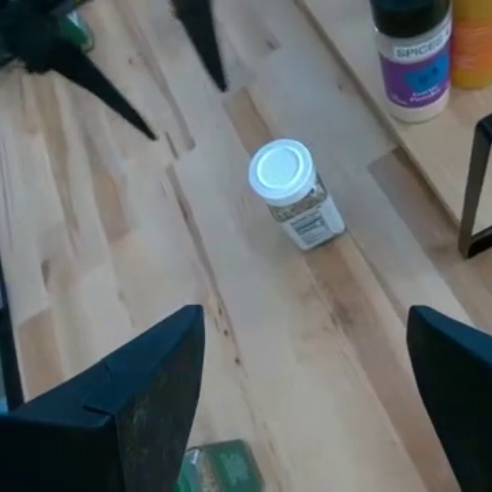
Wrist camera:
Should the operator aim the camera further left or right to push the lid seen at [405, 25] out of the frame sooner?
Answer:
left
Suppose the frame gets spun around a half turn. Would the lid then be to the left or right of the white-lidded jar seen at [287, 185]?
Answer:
left
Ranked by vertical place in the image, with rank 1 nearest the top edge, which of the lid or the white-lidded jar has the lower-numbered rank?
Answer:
the lid
